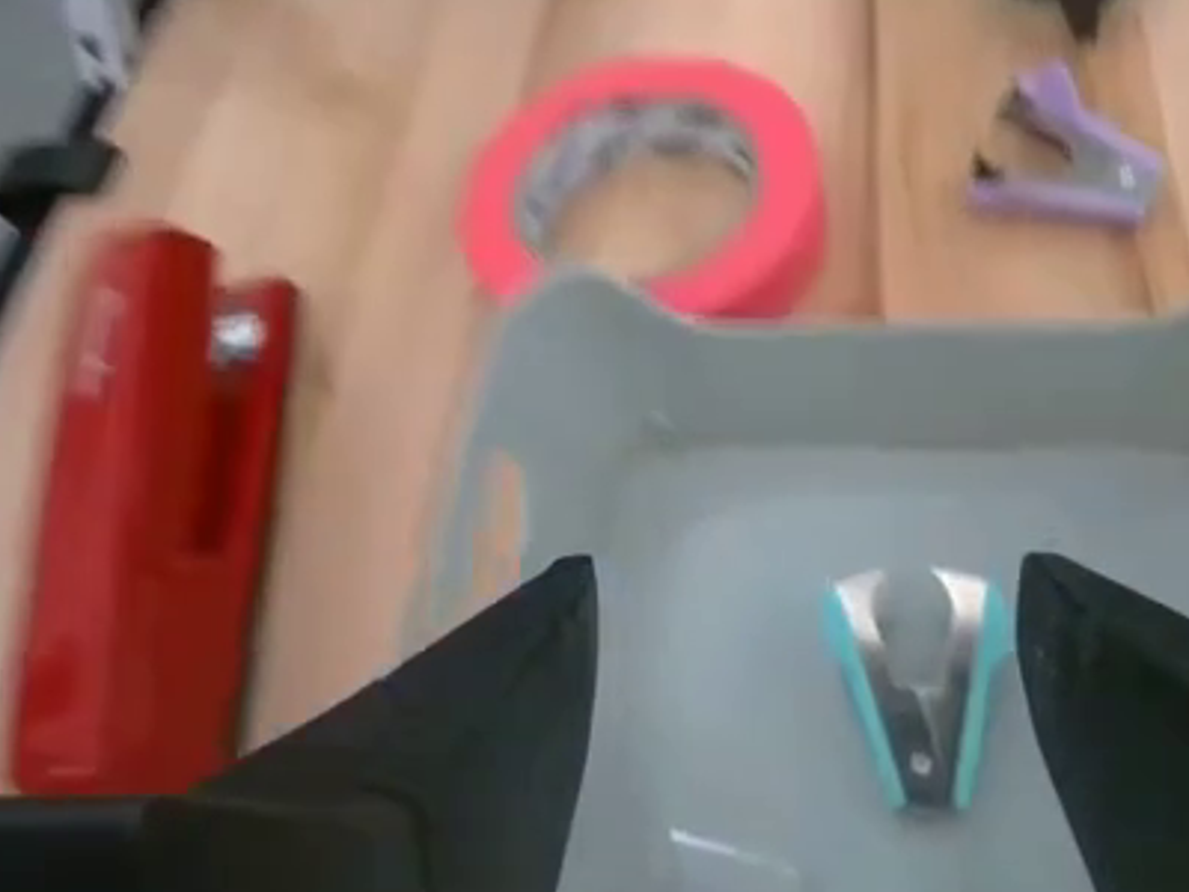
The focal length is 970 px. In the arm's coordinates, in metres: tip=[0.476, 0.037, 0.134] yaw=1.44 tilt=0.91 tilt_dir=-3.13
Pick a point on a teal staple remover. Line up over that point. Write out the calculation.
Teal staple remover: at (917, 676)
Spot straight below the gripper: (879, 810)
Error right in the image: about 0.012 m
Error up in the image: about 0.032 m
Image right, in the arm's axes = (cos(yaw), sin(yaw)) = (cos(1.44), sin(1.44)) = (0.130, 0.991)
Image up, in the arm's axes = (-sin(yaw), cos(yaw)) = (-0.991, 0.130)
Move = error right * image right + error up * image up = 0.012 * (0.130, 0.991) + 0.032 * (-0.991, 0.130) = (-0.030, 0.016) m
Target = tip + move = (0.476, 0.037) + (-0.030, 0.016) = (0.446, 0.053) m
Distance to move = sqrt((-0.030)^2 + 0.016^2) = 0.034 m
Already lined up (within 0.02 m)? 0.034 >= 0.02, so no
